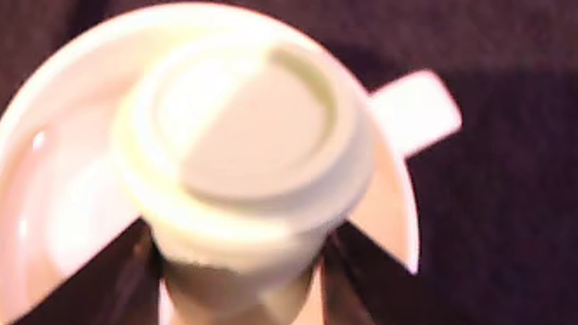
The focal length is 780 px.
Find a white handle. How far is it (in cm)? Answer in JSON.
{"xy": [417, 113], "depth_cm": 16.8}
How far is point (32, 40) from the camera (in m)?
0.222
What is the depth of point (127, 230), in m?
0.121
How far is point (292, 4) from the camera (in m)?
0.241
